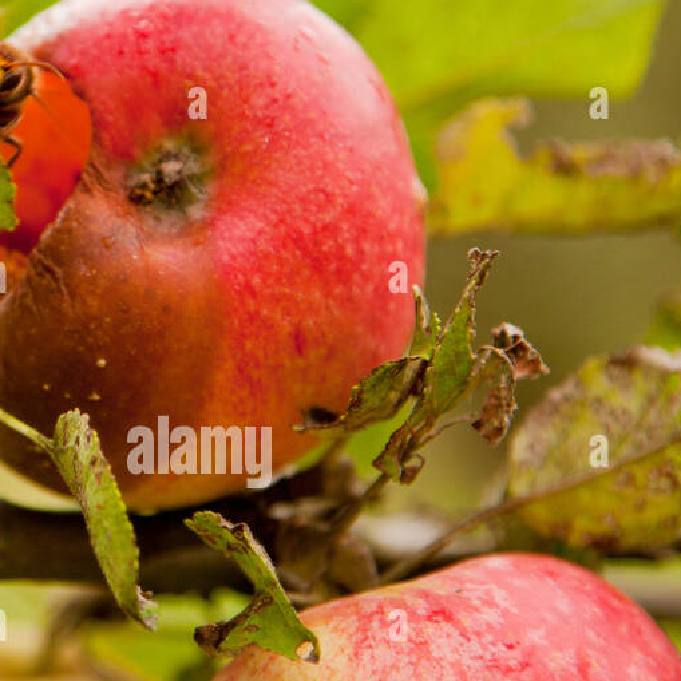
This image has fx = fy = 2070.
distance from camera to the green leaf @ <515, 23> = 12 inches
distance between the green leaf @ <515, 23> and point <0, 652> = 5 inches
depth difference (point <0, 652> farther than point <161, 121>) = 5 inches
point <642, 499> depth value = 11 inches
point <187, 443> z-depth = 10 inches
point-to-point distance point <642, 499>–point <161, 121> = 3 inches
